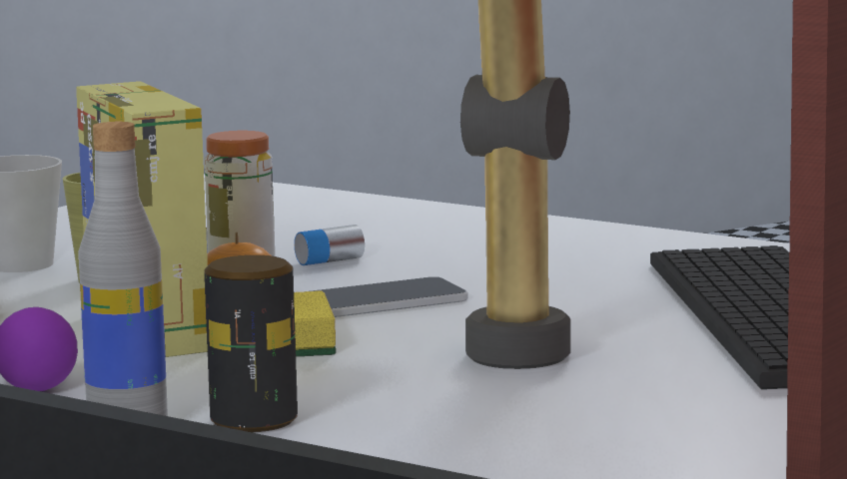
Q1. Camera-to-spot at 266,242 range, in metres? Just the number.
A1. 2.17

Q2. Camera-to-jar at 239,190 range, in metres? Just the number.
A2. 2.14

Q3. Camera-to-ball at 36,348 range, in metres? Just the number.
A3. 1.86

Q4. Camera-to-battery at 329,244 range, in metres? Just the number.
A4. 2.30

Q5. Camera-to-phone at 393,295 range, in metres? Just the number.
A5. 2.15

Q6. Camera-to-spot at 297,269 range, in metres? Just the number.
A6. 2.29

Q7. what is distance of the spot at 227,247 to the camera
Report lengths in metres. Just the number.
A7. 2.08

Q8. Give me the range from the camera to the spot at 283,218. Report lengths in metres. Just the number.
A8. 2.53

